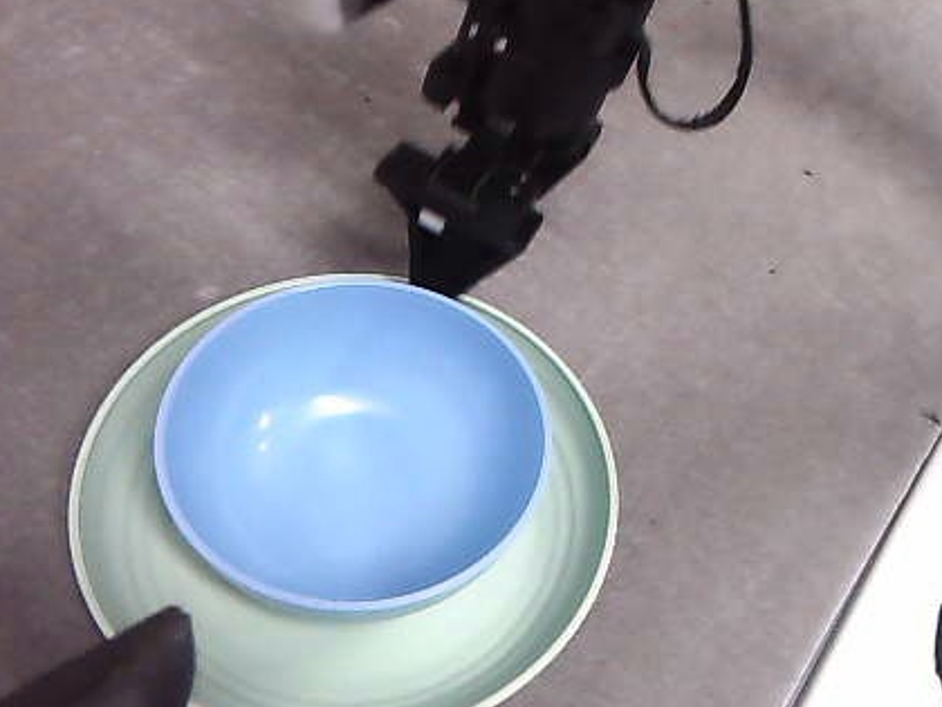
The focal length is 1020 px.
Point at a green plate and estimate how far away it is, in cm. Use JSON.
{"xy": [290, 676], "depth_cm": 35.7}
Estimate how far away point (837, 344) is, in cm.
50.0
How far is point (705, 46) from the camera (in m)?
0.617
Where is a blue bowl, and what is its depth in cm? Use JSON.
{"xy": [351, 438], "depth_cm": 42.4}
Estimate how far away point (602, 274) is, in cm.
50.0
